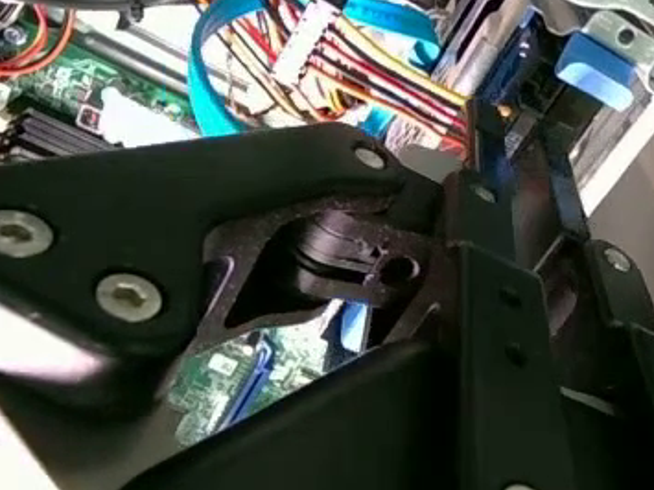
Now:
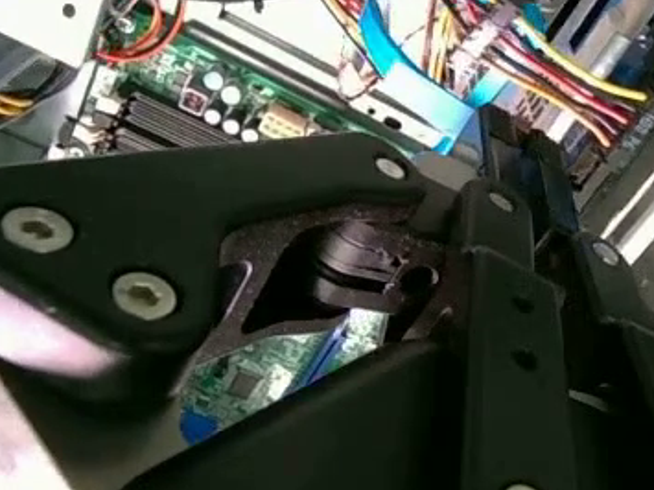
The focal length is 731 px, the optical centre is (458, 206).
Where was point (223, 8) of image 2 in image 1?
[121, 17]
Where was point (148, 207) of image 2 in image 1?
on the gripper
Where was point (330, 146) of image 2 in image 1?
on the gripper
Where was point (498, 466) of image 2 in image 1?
on the gripper
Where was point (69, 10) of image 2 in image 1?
out of view
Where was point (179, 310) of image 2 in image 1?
on the gripper
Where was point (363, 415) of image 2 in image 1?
on the gripper
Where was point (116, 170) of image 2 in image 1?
on the gripper
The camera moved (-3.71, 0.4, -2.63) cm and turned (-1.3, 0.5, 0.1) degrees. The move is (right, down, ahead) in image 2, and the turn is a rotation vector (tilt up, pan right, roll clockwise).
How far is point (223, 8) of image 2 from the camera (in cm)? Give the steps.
In image 1: (121, 17)
Lens distortion: small
Without the rotation = (121, 17) rotated by (1.3, -0.5, -0.1) degrees = (111, -1)
Parallax in x = 111 - 223 = -112 px
Pixels from centre = 111 - 458 = -347 px
Depth = (focal length * move right - pixels from centre * move ahead) / parallax = (731 * (-3.71) - (-347) * (-2.63)) / (-112) = (-2712.01 - 912.61) / (-112) = -3624.62 / (-112) = 32.4 cm
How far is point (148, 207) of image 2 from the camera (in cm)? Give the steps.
In image 1: it moves with the camera, so can't triangulate
Estimated depth: about 8.1 cm
